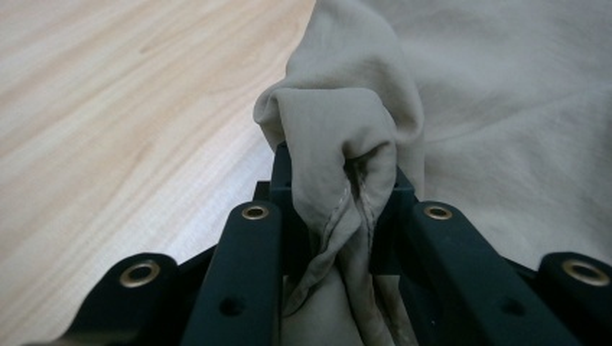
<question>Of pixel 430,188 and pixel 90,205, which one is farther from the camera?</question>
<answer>Pixel 90,205, by depth.</answer>
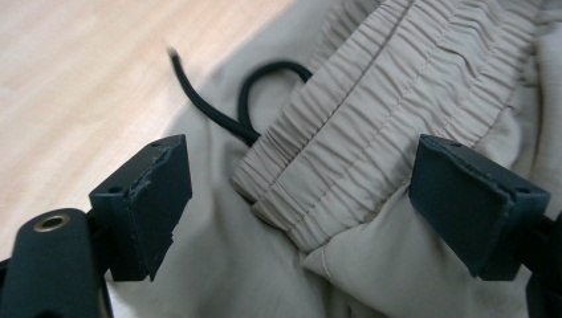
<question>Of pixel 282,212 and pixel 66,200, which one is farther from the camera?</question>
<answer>Pixel 66,200, by depth.</answer>
